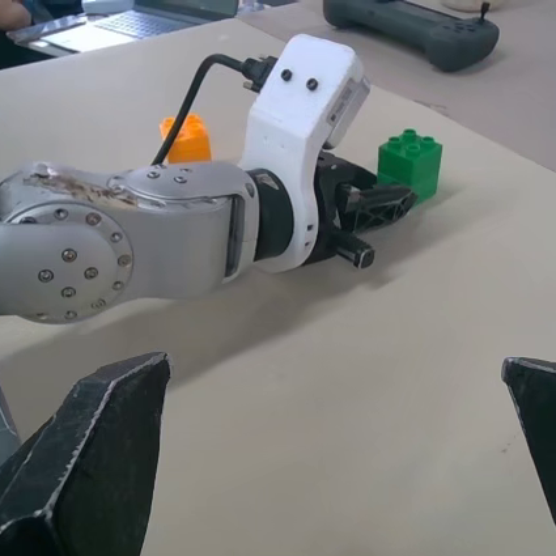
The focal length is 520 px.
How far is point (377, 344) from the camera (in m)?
0.262
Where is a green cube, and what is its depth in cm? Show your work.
Pixel: (407, 157)
Opposite edges: (378, 160), (438, 169)
Span in pixels = √((438 − 378)² + (169 − 160)²) = 61 px
True span ≈ 4.0 cm
Depth = focal length × true span / span in pixels = 520 × 4.0 / 61 = 34.1 cm
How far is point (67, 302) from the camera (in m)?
0.212
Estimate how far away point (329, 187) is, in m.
0.282
